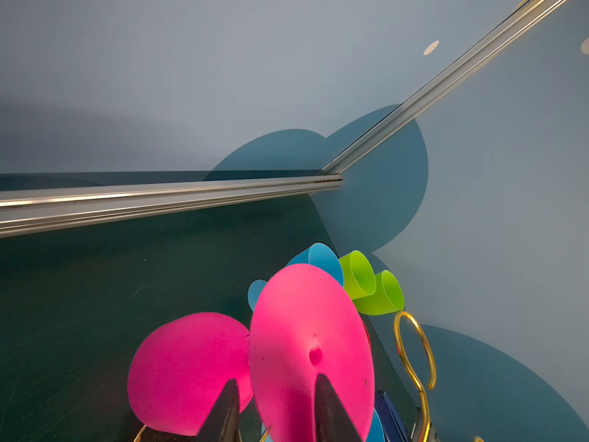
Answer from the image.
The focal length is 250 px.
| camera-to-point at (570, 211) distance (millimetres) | 531 |
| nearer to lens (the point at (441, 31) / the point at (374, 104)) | point at (441, 31) |
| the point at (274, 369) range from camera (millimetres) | 85 |
